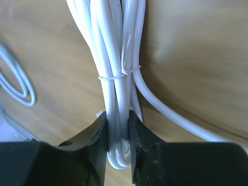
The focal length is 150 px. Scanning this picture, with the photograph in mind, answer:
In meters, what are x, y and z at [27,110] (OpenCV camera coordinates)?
(-0.262, 0.043, 0.407)

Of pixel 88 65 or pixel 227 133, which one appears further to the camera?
pixel 88 65

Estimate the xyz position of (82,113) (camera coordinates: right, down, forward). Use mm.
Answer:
(-66, 30, 238)

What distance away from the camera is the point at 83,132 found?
0.301 ft

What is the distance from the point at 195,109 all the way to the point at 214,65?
40mm

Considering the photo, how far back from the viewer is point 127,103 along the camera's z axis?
0.388ft

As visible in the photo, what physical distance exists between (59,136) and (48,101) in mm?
124

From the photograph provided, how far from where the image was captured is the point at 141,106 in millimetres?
148

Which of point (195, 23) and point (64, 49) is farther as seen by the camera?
point (64, 49)

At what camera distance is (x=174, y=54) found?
108 mm

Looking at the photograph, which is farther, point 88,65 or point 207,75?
point 88,65

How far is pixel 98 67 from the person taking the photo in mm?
109

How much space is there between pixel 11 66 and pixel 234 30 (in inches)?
12.41

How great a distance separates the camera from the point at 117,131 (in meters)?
0.124

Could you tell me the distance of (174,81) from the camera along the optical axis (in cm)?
11.9

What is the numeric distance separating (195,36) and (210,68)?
23 millimetres

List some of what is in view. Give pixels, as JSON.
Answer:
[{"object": "bundled white cable", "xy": [116, 58]}]

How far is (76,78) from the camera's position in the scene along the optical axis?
19.3 centimetres
